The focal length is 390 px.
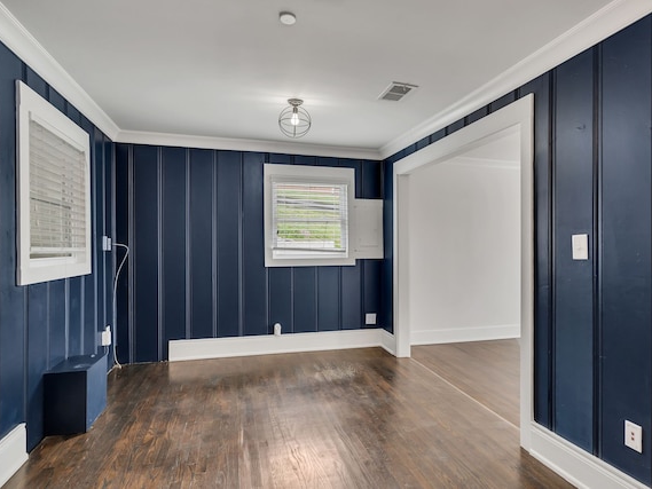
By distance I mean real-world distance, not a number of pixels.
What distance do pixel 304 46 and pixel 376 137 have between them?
84.3 inches

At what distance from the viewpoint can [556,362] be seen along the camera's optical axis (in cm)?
225

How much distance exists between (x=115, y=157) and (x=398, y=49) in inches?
129

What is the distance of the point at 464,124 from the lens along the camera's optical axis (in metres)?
3.22

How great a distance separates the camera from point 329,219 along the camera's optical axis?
481cm

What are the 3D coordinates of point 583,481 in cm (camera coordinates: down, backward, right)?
(126, -203, 137)

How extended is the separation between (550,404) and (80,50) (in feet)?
11.7

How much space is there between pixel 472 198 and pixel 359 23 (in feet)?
12.3

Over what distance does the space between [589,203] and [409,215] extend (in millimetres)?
2726

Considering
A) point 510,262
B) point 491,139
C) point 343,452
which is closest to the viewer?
point 343,452

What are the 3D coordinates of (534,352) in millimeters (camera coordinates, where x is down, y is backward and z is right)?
(677, -2412, 1313)

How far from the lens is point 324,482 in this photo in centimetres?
212

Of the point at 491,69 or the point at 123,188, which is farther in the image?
the point at 123,188

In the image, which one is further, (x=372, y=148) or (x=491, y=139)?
(x=372, y=148)

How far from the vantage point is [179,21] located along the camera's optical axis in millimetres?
2101

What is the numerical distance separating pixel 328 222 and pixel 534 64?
2.86 metres

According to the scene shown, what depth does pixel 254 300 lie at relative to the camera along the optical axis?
15.1 ft

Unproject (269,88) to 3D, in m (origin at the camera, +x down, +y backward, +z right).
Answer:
(-1.19, -3.01, -0.42)

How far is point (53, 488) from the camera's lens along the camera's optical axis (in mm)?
2138

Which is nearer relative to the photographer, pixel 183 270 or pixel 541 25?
pixel 541 25

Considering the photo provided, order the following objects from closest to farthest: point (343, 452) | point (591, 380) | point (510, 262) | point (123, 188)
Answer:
1. point (591, 380)
2. point (343, 452)
3. point (123, 188)
4. point (510, 262)

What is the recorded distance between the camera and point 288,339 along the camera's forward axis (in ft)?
15.4

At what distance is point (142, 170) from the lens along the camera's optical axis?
170 inches
